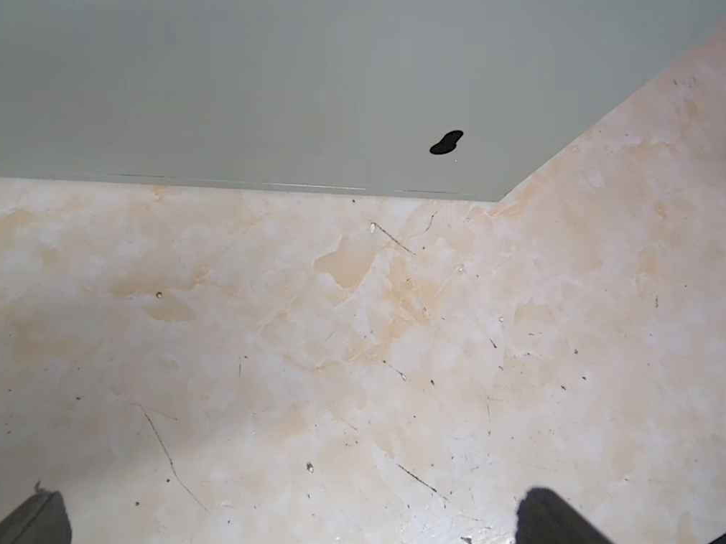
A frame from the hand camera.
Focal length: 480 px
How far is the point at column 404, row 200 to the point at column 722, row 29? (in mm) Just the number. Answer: 392
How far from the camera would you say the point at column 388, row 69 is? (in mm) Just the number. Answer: 213
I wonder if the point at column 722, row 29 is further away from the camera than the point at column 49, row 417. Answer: yes
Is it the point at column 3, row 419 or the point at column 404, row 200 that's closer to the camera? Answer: point at column 3, row 419
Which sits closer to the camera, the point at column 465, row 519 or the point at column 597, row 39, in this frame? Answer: point at column 597, row 39
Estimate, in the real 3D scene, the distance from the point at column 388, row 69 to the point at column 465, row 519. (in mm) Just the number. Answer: 232
